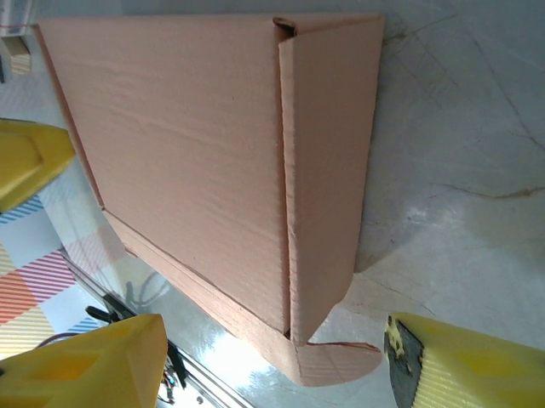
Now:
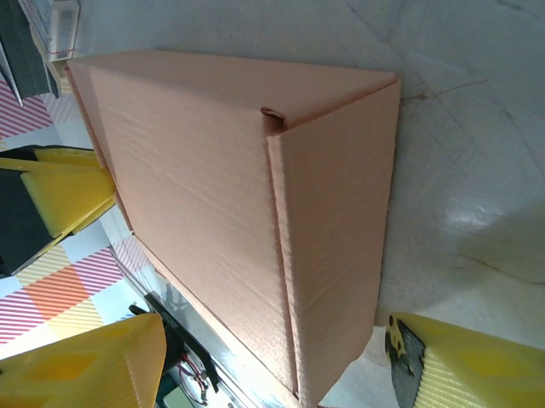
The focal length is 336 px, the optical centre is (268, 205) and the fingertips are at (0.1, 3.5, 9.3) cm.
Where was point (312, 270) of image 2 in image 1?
[312, 188]
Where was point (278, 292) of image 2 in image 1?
[276, 218]
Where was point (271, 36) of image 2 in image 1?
out of view
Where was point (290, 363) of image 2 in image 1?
[283, 299]
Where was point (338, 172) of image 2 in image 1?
[336, 94]
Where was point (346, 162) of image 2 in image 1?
[342, 85]
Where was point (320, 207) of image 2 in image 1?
[322, 125]
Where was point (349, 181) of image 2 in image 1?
[343, 106]
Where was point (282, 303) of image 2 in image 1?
[279, 230]
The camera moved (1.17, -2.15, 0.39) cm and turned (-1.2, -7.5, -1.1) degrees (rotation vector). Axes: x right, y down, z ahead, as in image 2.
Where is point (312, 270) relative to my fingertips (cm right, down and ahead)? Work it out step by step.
In image 1: (312, 188)
Lens distortion: small
Without the rotation = (312, 188) rotated by (1.2, 7.5, 1.1) degrees = (358, 182)
Parallax in y = 182 − 270 = -88 px
Pixels from centre = 182 − 205 = -23 px
Depth = (focal length × move down − pixels from centre × move ahead) / parallax = (336 × (-2.15) − (-23) × 0.39) / (-88) = (-722.4 − (-8.97)) / (-88) = -713.43 / (-88) = 8.1 cm
Right of the camera = (x − centre x) × depth / focal length = (312 − 268) × 8.1 / 336 = 1.1 cm
Down from the camera = (y − centre y) × depth / focal length = (270 − 205) × 8.1 / 336 = 1.6 cm
Offset = (right, down, depth) − fingertips = (1.1, 1.6, 8.1) − (0.1, 3.5, 9.3) = (1.0, -1.9, -1.2) cm
Would the fingertips close on that exact spot? no
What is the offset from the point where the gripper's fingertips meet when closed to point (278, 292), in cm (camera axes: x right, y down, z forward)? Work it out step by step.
In image 1: (276, 218)
Lens distortion: small
Without the rotation = (276, 218) rotated by (1.2, 7.5, 1.1) degrees = (320, 212)
Parallax in y = 212 − 292 = -80 px
Pixels from centre = 212 − 205 = 7 px
Depth = (focal length × move down − pixels from centre × move ahead) / parallax = (336 × (-2.15) − 7 × 0.39) / (-80) = (-722.4 − 2.73) / (-80) = -725.13 / (-80) = 9.1 cm
Right of the camera = (x − centre x) × depth / focal length = (278 − 268) × 9.1 / 336 = 0.3 cm
Down from the camera = (y − centre y) × depth / focal length = (292 − 205) × 9.1 / 336 = 2.4 cm
Offset = (right, down, depth) − fingertips = (0.3, 2.4, 9.1) − (0.1, 3.5, 9.3) = (0.2, -1.1, -0.2) cm
Would the fingertips close on that exact spot? maybe
